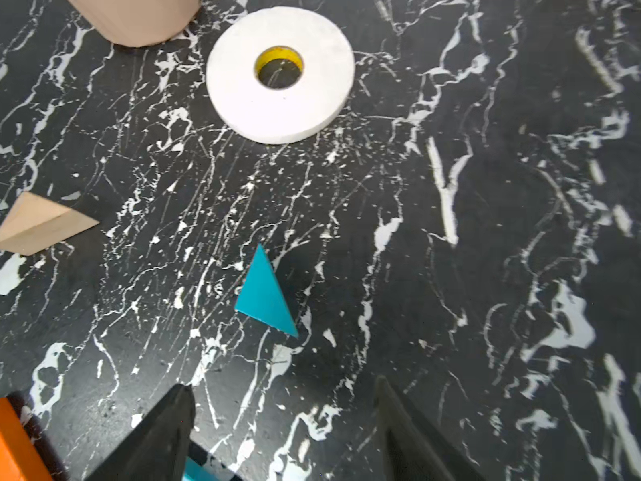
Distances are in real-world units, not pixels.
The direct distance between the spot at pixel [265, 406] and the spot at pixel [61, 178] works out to 23.3 cm.
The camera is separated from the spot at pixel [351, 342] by 18.3 cm.
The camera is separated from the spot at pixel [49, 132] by 20.5 cm.
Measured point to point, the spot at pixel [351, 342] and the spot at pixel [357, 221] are 8.0 cm apart.
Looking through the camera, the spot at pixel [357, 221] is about 20.5 cm away.
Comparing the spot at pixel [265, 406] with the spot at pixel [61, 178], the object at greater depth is the spot at pixel [61, 178].
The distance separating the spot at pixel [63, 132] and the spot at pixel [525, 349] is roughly 38.5 cm.
